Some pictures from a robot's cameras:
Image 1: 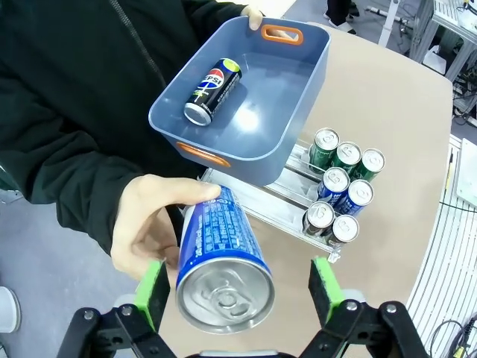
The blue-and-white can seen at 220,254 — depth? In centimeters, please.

Roughly 14.4 cm

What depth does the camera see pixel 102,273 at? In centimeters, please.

Roughly 149.6 cm

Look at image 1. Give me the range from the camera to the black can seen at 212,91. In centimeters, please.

Roughly 40.2 cm

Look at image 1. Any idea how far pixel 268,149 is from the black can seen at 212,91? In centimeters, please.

Roughly 12.6 cm

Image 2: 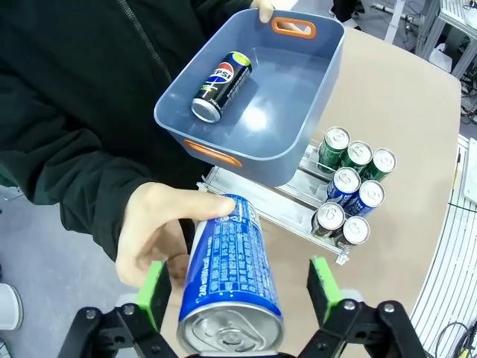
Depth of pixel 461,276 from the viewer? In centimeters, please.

Roughly 58.8 cm

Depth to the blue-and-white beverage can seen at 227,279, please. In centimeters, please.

Roughly 11.6 cm

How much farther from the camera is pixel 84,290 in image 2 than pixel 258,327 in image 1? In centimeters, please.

92.2 cm

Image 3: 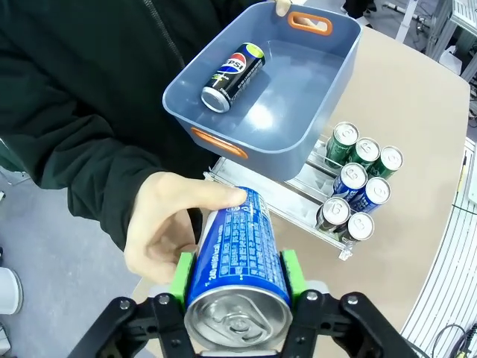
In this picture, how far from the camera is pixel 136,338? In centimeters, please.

Roughly 8.9 cm

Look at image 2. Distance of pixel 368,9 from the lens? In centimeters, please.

Roughly 208.8 cm

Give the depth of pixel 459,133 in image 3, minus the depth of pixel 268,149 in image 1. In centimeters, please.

20.4 cm

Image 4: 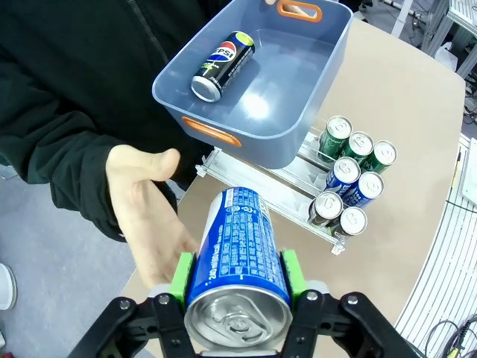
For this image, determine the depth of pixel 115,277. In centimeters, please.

Roughly 145.6 cm

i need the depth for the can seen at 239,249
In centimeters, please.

Roughly 12.2 cm

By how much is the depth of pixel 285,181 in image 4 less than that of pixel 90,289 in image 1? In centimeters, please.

84.2 cm

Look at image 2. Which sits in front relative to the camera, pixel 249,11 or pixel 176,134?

Pixel 176,134

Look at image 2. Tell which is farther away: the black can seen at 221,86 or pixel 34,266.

Pixel 34,266

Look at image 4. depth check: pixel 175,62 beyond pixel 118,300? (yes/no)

Yes

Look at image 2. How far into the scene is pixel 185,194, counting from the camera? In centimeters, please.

Roughly 20.6 cm

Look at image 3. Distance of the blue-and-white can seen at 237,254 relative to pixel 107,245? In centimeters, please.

Roughly 171.5 cm

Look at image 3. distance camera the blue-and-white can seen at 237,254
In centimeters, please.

Roughly 12.0 cm

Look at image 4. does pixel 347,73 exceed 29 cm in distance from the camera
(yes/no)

Yes

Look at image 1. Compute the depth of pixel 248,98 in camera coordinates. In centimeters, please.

Roughly 45.1 cm

